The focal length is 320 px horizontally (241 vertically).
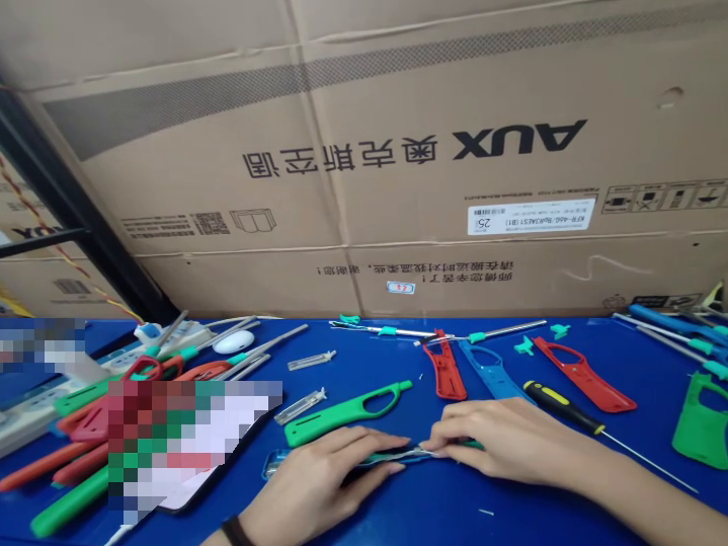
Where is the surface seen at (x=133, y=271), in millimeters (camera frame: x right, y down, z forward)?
(-370, 2, 572)

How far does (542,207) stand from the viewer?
1.264ft

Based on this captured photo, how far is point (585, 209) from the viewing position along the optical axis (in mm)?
378

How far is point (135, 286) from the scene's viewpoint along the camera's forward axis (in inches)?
22.83

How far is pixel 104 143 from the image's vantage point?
18.65 inches

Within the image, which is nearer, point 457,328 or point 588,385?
point 588,385

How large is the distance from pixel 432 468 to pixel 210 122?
1.748 feet

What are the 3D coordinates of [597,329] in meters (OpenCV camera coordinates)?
(0.338, 0.107, 0.427)

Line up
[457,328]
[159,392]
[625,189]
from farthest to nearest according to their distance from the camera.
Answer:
[457,328], [159,392], [625,189]

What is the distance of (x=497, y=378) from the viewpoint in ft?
1.178

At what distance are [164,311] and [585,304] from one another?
71.9 cm

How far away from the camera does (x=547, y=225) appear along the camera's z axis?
0.397 m

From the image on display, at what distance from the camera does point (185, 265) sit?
56.4 cm

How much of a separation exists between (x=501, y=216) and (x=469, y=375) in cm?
26.2

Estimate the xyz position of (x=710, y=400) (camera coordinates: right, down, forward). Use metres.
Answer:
(0.360, 0.174, 0.287)

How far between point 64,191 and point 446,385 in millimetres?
616

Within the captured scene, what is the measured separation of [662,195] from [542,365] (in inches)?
11.54

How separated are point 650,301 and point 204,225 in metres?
0.673

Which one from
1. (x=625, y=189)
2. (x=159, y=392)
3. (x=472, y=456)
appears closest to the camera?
(x=472, y=456)

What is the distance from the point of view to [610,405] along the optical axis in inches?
11.69

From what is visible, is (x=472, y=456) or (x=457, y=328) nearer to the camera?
(x=472, y=456)

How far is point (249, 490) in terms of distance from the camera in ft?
0.883
